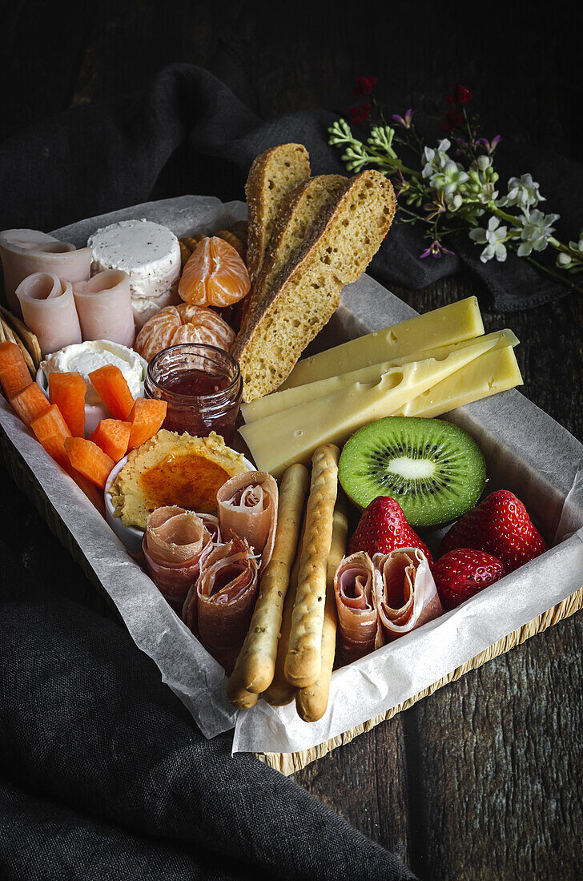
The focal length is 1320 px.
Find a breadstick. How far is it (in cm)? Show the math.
Pixel: (271, 592)
Edges: (246, 705), (302, 465)
Span in pixels = √((302 - 246)² + (705 - 465)²) = 246 px
True span ≈ 8.3 cm
Distance from the camera = focal length × true span / span in pixels = 1320 × 8.3 / 246 = 44.5 cm
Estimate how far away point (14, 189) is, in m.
0.657
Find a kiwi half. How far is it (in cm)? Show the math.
Pixel: (414, 467)
Edges: (340, 456), (484, 479)
Span in pixels = √((484 - 340)² + (479 - 456)²) = 146 px
True span ≈ 5.8 cm
Distance from the camera = focal length × true span / span in pixels = 1320 × 5.8 / 146 = 52.4 cm
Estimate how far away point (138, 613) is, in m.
0.444
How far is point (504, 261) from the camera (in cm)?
64.4
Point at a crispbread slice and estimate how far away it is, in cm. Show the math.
Pixel: (314, 283)
Edges: (243, 398), (386, 178)
Span in pixels = √((386 - 243)² + (398 - 178)²) = 262 px
True span ≈ 11.7 cm
Distance from the camera = focal length × true span / span in pixels = 1320 × 11.7 / 262 = 58.9 cm
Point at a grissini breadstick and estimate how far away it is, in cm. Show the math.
Pixel: (314, 571)
Edges: (299, 687), (327, 444)
Span in pixels = √((327 - 299)² + (687 - 444)²) = 245 px
True span ≈ 8.3 cm
Distance from the camera = focal length × true span / span in pixels = 1320 × 8.3 / 245 = 44.7 cm
